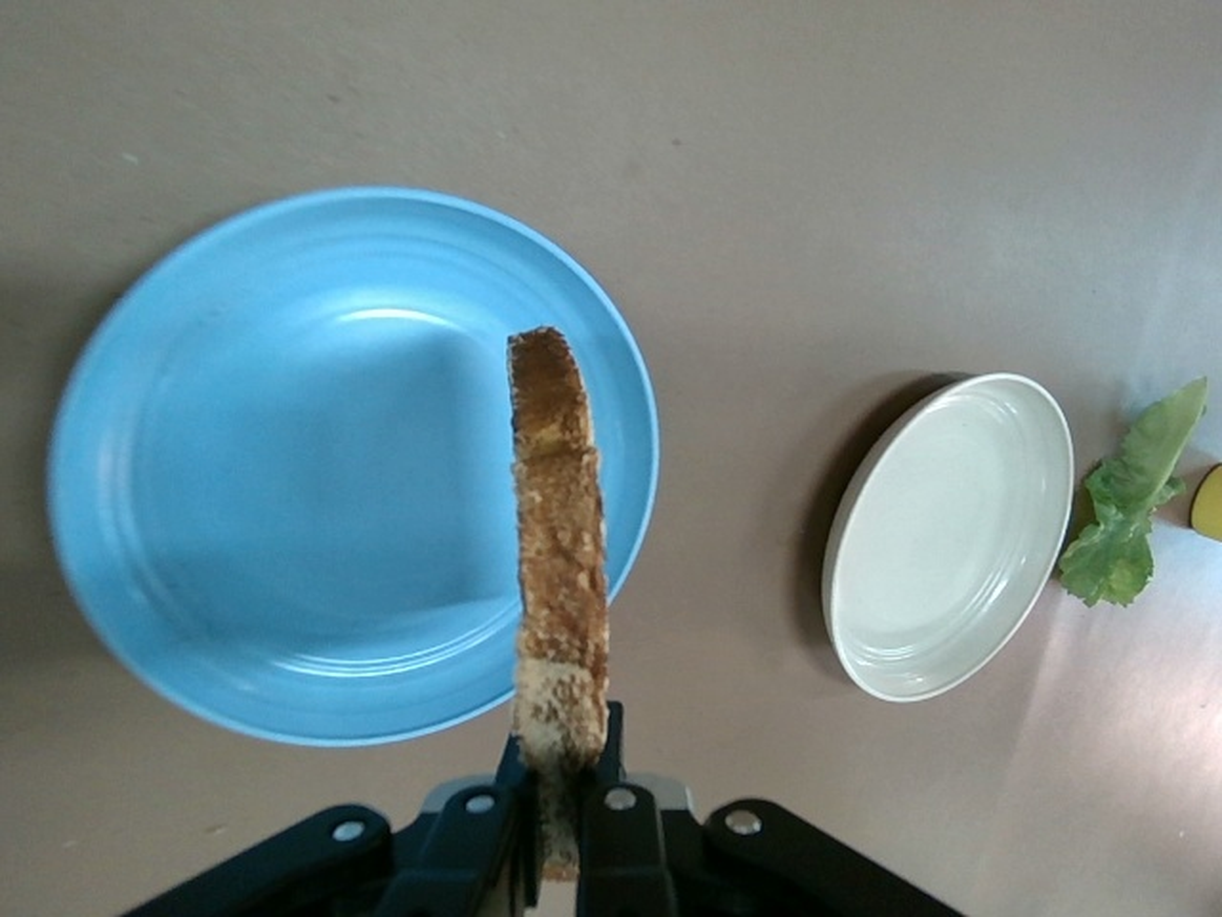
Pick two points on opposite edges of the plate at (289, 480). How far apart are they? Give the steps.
Real span ~ 19.4 cm
Edges: (130, 669), (570, 259)
Span in pixels = sqrt((570 - 130)**2 + (669 - 259)**2) = 601 px
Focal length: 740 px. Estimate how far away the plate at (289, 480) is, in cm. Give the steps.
Depth = focal length * real span / span in pixels = 740 * 19.4 / 601 = 23.9 cm
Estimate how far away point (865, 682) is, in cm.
41.8
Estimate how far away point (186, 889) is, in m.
0.096
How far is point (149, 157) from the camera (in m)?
0.217
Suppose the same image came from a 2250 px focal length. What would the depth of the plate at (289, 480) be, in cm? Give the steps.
Depth = focal length * real span / span in pixels = 2250 * 19.4 / 601 = 72.6 cm
